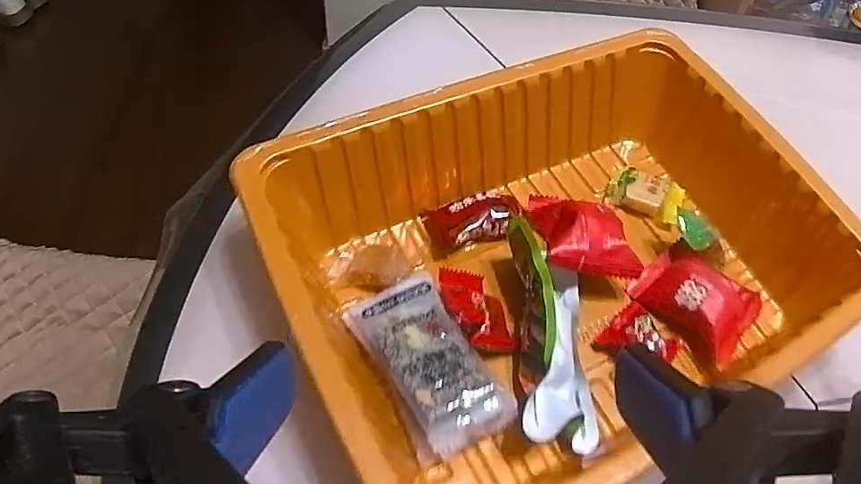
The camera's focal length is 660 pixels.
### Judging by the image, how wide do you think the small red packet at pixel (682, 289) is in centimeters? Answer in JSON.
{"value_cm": 3.5}

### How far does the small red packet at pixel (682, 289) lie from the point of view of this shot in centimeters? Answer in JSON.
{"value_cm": 32.3}

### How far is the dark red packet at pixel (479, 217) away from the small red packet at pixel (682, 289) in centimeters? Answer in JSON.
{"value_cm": 11.4}

